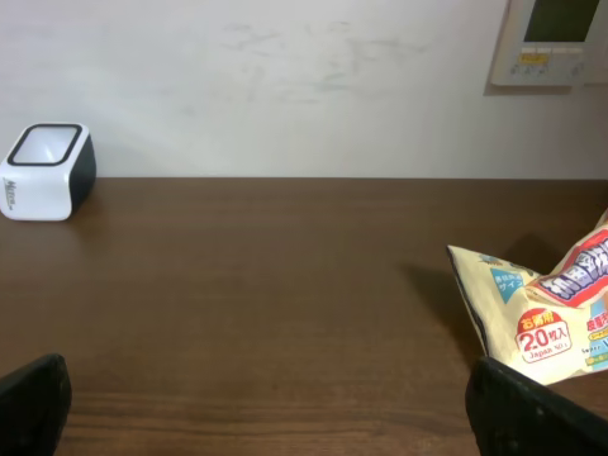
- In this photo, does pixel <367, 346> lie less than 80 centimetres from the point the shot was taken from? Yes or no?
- yes
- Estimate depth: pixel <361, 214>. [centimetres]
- Estimated at 53.6 centimetres.
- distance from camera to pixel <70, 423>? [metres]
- Looks like 0.256 metres.
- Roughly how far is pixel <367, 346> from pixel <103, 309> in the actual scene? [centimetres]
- Close to 23.2 centimetres.
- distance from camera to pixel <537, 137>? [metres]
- The camera is 0.645 metres from pixel <537, 137>.
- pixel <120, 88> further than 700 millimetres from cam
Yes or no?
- no
